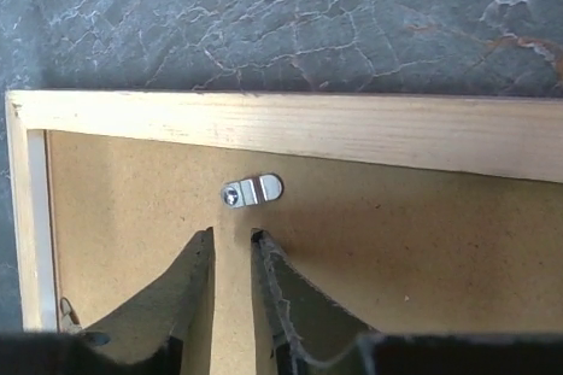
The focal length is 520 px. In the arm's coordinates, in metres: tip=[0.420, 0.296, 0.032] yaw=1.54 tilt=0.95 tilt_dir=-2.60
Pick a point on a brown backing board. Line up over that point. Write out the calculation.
Brown backing board: at (444, 252)
Spot straight below the gripper: (270, 228)
Error right in the picture ≈ 0.056 m
Error up in the picture ≈ 0.004 m
Picture right, in the arm's axes = (cos(yaw), sin(yaw)) = (cos(1.54), sin(1.54)) = (0.031, 1.000)
Picture up, in the arm's axes = (-sin(yaw), cos(yaw)) = (-1.000, 0.031)
Move = error right × picture right + error up × picture up = 0.056 × (0.031, 1.000) + 0.004 × (-1.000, 0.031) = (-0.002, 0.056) m
Goal = tip + move = (0.420, 0.296) + (-0.002, 0.056) = (0.418, 0.352) m
Length of the move = √((-0.002)² + 0.056²) = 0.056 m
Lined up before moving (within 0.02 m)? 0.056 ≥ 0.02, so no
